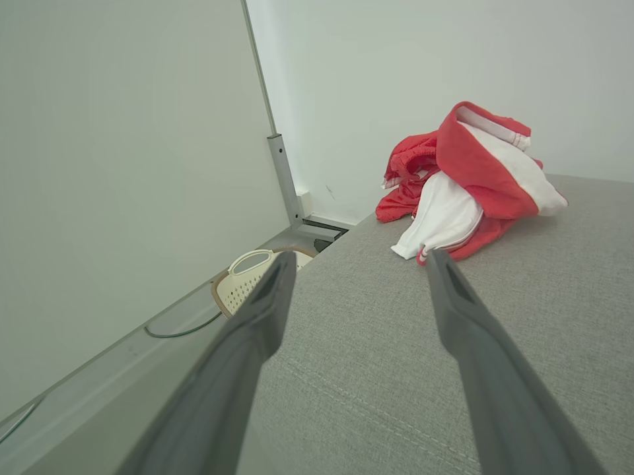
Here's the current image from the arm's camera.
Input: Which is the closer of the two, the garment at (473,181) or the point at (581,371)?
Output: the point at (581,371)
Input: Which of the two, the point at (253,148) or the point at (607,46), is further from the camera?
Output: the point at (253,148)
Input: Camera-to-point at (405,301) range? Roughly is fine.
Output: 31cm
